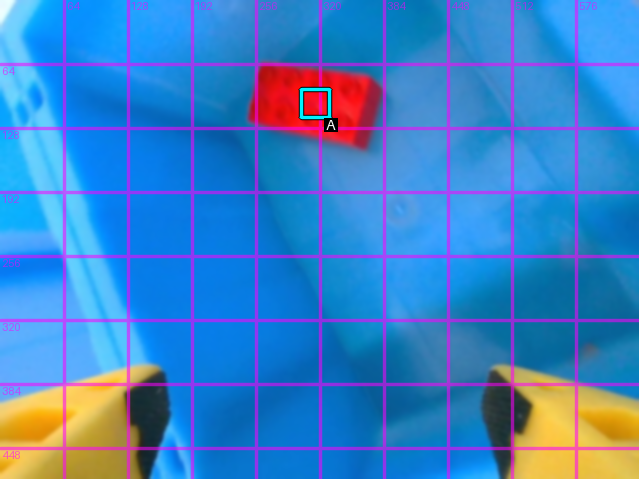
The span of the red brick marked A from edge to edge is 1.3 in.
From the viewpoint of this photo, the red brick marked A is 7.4 in away.
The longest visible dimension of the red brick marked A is 2.6 in.
